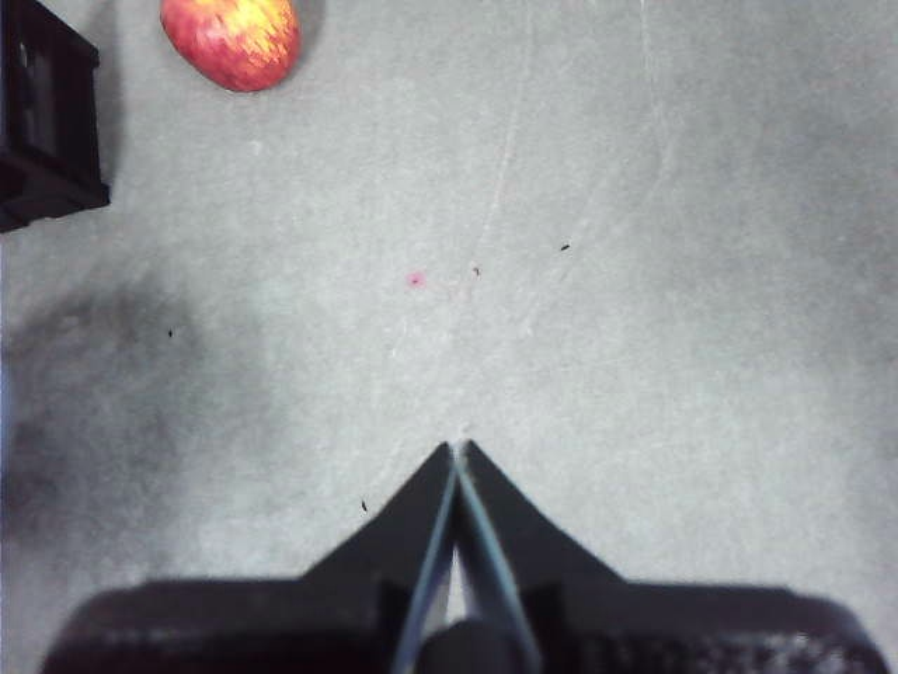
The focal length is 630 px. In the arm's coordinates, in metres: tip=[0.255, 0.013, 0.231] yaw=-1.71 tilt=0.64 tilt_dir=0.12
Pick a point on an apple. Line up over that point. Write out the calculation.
Apple: at (232, 40)
Going straight down, the gripper lands at: (528, 478)
Error right in the picture ≈ -0.157 m
Error up in the picture ≈ 0.235 m
Picture right, in the arm's axes = (cos(yaw), sin(yaw)) = (cos(-1.71), sin(-1.71)) = (-0.139, -0.990)
Picture up, in the arm's axes = (-sin(yaw), cos(yaw)) = (0.990, -0.139)
Move = error right × picture right + error up × picture up = -0.157 × (-0.139, -0.990) + 0.235 × (0.990, -0.139) = (0.254, 0.123) m
New position = tip + move = (0.255, 0.013) + (0.254, 0.123) = (0.509, 0.136) m
Distance to move = √(0.254² + 0.123²) = 0.282 m
Lined up to begin with (within 0.02 m)? 0.282 ≥ 0.02, so no
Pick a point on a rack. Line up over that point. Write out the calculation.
Rack: at (42, 127)
Going straight down, the gripper lands at: (528, 478)
Error right in the picture ≈ -0.279 m
Error up in the picture ≈ 0.198 m
Picture right, in the arm's axes = (cos(yaw), sin(yaw)) = (cos(-1.71), sin(-1.71)) = (-0.139, -0.990)
Picture up, in the arm's axes = (-sin(yaw), cos(yaw)) = (0.990, -0.139)
Move = error right × picture right + error up × picture up = -0.279 × (-0.139, -0.990) + 0.198 × (0.990, -0.139) = (0.235, 0.249) m
New position = tip + move = (0.255, 0.013) + (0.235, 0.249) = (0.490, 0.262) m
Distance to move = √(0.235² + 0.249²) = 0.342 m
Lined up to begin with (within 0.02 m)? 0.342 ≥ 0.02, so no
